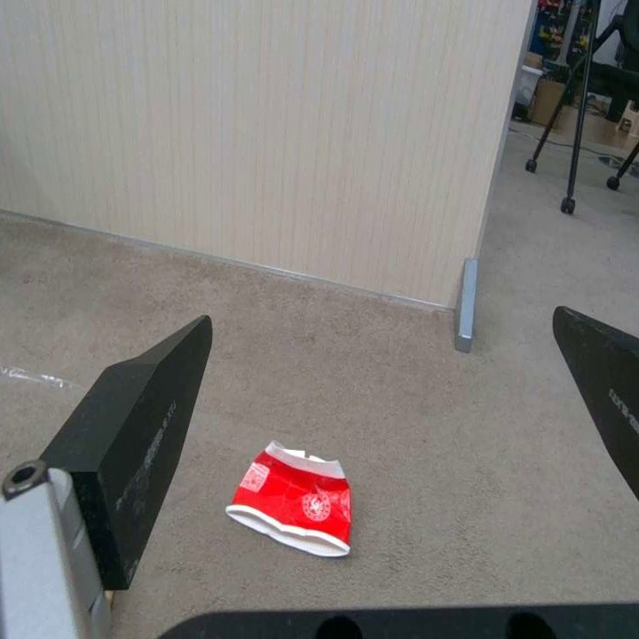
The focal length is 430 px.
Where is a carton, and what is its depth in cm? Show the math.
Pixel: (295, 500)
Opposite edges: (240, 482), (352, 516)
Size in pixels = √((352 - 240)² + (516 - 482)²) = 117 px
Actual size ≈ 15.5 cm
Depth = focal length × actual size / size in pixels = 430 × 15.5 / 117 = 57.0 cm
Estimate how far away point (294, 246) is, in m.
1.03
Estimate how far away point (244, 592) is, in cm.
50.5
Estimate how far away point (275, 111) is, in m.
0.91
